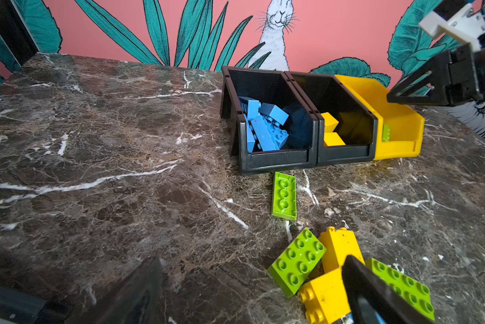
### If a scanner bar swept this photo starting at its right side, which would it pass over later, the yellow brick at <330, 122> or the blue lego at <250, 105>?
[a] the yellow brick
[b] the blue lego
[b] the blue lego

### Is the gripper's horizontal pixel coordinate smaller or larger than the green brick at <290, 269>'s, when x is measured from the left edge of the camera image?
[a] smaller
[b] larger
[a] smaller

